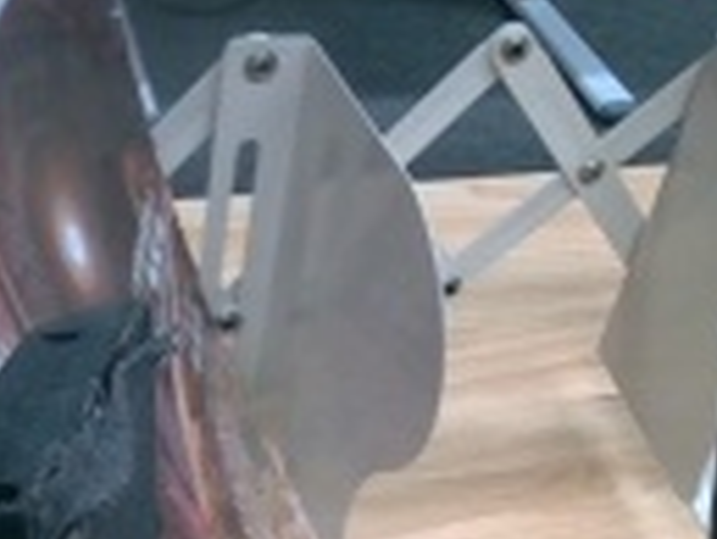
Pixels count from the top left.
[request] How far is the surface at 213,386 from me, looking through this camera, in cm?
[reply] 34.0
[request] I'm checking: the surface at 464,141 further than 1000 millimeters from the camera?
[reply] yes
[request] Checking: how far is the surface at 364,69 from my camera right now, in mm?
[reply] 1907
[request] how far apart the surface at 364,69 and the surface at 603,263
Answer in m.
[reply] 1.419
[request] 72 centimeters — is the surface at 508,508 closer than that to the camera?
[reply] yes
